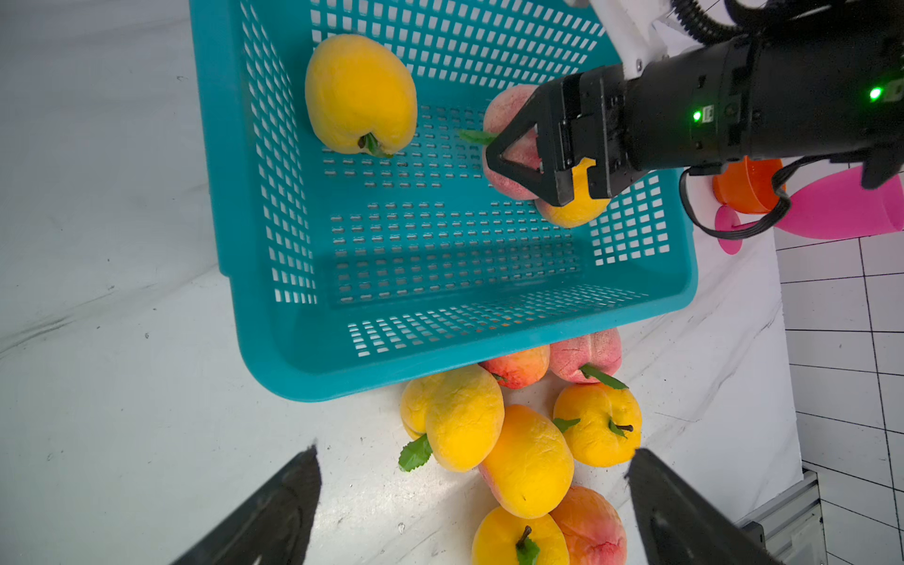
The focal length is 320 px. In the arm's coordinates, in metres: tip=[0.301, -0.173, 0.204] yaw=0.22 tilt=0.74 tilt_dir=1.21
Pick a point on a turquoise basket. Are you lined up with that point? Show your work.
Turquoise basket: pixel (397, 275)
Where the gripper would land, going straight down: (363, 376)
Gap right in the image ~ 0.025 m
Gap up in the image ~ 0.078 m
Image right, in the arm's axes = (cos(yaw), sin(yaw)) = (cos(0.22), sin(0.22)) = (0.976, 0.218)
Image up, in the arm's axes = (-sin(yaw), cos(yaw)) = (-0.218, 0.976)
Move = gap right * image right + gap up * image up = 0.025 * (0.976, 0.218) + 0.078 * (-0.218, 0.976) = (0.007, 0.082) m
Goal = tip + move = (0.301, -0.173) + (0.007, 0.082) = (0.308, -0.091) m
Distance to move = sqrt(0.007**2 + 0.082**2) = 0.082 m
Lined up (within 0.02 m)? 0.082 >= 0.02, so no
